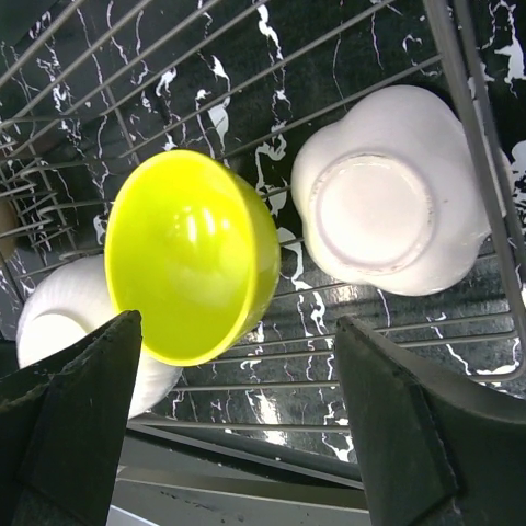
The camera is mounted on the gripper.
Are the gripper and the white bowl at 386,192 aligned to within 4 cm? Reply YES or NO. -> NO
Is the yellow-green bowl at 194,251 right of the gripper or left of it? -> left
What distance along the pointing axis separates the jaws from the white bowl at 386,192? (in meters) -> roughly 0.05 m
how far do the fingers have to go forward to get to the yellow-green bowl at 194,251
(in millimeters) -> roughly 89 mm
